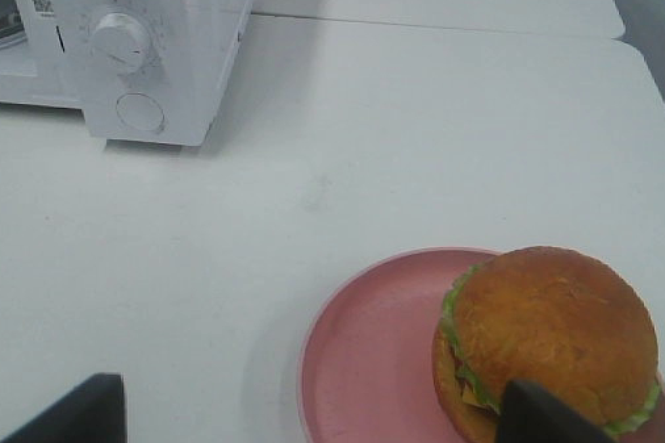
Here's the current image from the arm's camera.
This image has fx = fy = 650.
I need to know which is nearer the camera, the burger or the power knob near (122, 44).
burger
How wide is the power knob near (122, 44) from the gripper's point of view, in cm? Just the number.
4
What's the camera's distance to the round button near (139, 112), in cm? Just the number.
50
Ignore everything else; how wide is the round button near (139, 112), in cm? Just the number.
4
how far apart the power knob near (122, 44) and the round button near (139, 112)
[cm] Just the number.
7
